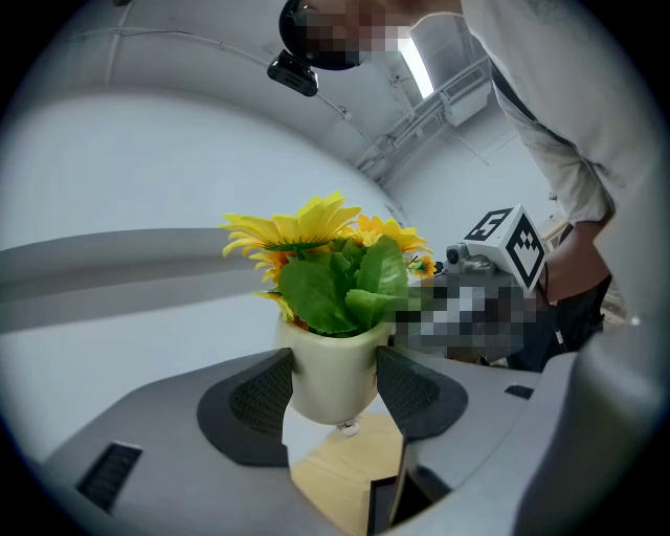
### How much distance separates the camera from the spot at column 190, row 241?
around 359 mm

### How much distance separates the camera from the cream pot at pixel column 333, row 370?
around 100 mm

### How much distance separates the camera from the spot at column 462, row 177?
around 2161 mm

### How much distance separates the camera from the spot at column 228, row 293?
around 471 mm

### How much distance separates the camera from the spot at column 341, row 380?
around 101 mm

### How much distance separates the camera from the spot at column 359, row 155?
around 2268 mm

